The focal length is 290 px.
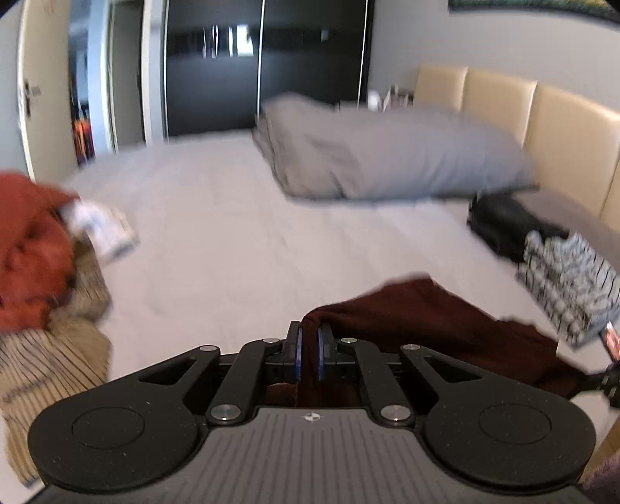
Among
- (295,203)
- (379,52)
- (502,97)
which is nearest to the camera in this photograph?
(295,203)

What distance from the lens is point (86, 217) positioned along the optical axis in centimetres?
43.4

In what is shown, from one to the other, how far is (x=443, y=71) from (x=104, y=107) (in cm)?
345.5

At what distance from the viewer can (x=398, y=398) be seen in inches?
2.58

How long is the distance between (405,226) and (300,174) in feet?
0.993

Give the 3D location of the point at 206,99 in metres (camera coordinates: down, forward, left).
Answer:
(-1.327, 2.018, 0.872)

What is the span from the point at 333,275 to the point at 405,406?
1.394ft

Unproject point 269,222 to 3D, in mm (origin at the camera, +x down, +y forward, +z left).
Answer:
(-81, 626, 93)

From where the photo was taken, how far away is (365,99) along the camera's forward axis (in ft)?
7.811

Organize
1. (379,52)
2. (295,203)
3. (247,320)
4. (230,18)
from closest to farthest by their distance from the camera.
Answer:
(247,320)
(295,203)
(230,18)
(379,52)

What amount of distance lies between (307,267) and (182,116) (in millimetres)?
2230

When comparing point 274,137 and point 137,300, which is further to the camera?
point 274,137

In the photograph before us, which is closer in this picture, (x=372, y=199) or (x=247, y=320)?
(x=247, y=320)

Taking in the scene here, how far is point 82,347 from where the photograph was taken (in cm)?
26.1

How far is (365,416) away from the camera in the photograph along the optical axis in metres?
0.060

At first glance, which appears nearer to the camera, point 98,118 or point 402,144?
point 402,144

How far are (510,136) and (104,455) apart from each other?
1.373m

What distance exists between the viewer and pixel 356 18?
1.896 meters

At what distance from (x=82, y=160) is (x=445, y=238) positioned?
13.189 ft

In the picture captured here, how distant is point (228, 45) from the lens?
1.793 m

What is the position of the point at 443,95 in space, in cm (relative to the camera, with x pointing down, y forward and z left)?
(-97.9, 139.4, -78.3)

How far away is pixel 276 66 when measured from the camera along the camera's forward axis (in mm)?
2016

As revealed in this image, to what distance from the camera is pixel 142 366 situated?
0.299 meters
